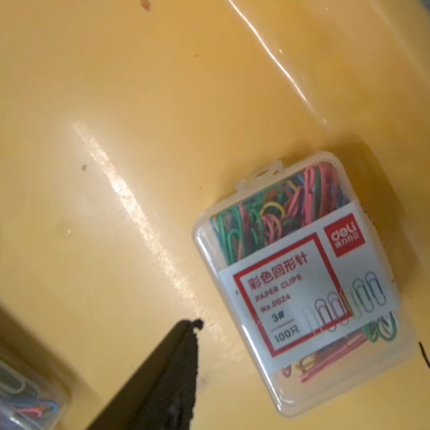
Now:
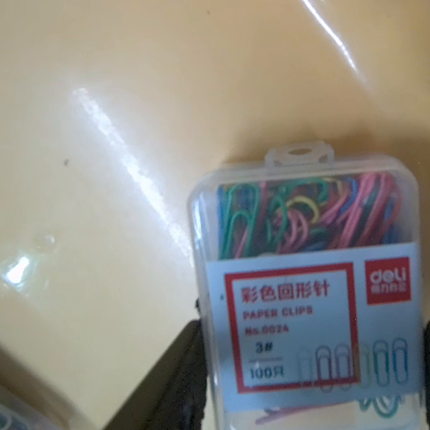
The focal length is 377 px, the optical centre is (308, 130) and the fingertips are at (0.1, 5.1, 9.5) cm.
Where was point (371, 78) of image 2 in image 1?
[315, 104]
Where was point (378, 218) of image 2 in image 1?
[326, 197]
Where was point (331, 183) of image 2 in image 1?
[284, 184]
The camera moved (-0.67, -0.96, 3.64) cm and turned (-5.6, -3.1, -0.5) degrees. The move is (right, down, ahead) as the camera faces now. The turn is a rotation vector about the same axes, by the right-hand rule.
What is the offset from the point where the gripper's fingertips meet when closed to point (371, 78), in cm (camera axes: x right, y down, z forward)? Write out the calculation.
Same point in image 1: (315, 104)
Lens distortion: small
With the camera's turn undone = (315, 104) rotated by (5.6, 3.1, 0.5) degrees = (336, 67)
Parallax in x = 336 − 371 = -35 px
Pixels from centre = 336 − 308 = 28 px
Depth = (focal length × move right − pixels from centre × move ahead) / parallax = (377 × (-0.67) − 28 × 3.64) / (-35) = (-252.59 − 101.92) / (-35) = -354.51 / (-35) = 10.1 cm
Right of the camera = (x − centre x) × depth / focal length = (371 − 308) × 10.1 / 377 = 1.7 cm
Down from the camera = (y − centre y) × depth / focal length = (78 − 130) × 10.1 / 377 = -1.4 cm
Offset = (right, down, depth) − fingertips = (1.7, -1.4, 10.1) − (0.1, 5.1, 9.5) = (1.6, -6.5, 0.6) cm
Between the fingers? no
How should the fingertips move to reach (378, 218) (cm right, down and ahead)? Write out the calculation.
Same point in image 1: (326, 197)
Lens distortion: small
With the camera's turn undone = (326, 197) rotated by (5.6, 3.1, 0.5) degrees = (346, 160)
Parallax in y = 160 − 218 = -58 px
Pixels from centre = 160 − 130 = 30 px
Depth = (focal length × move down − pixels from centre × move ahead) / parallax = (377 × (-0.96) − 30 × 3.64) / (-58) = (-361.92 − 109.2) / (-58) = -471.12 / (-58) = 8.1 cm
Right of the camera = (x − centre x) × depth / focal length = (378 − 308) × 8.1 / 377 = 1.5 cm
Down from the camera = (y − centre y) × depth / focal length = (218 − 130) × 8.1 / 377 = 1.9 cm
Offset = (right, down, depth) − fingertips = (1.5, 1.9, 8.1) − (0.1, 5.1, 9.5) = (1.4, -3.2, -1.4) cm
Between the fingers? no
